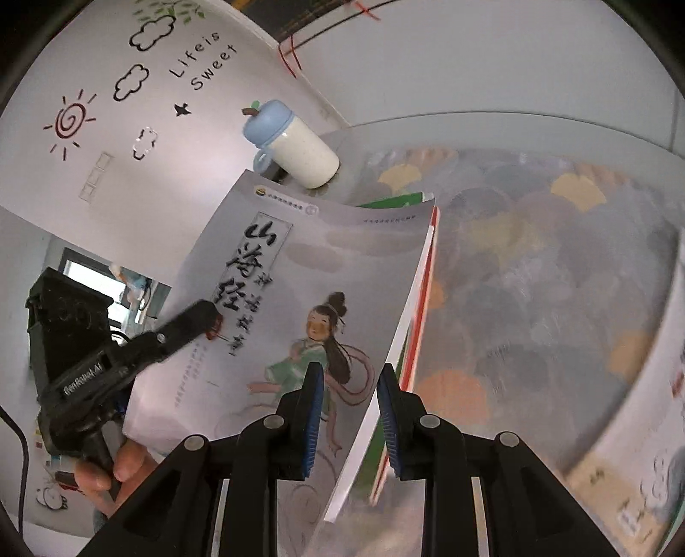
If you measured from the camera, would the point at (225, 208) or the patterned mat @ (535, 279) be closer?
patterned mat @ (535, 279)
What is the distance between the camera and the point at (362, 121), in cm? Just the number.
34.2
How much distance separates the camera from the point at (554, 216), in cm? Just the number.
14.9
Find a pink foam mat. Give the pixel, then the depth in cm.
Not in view.
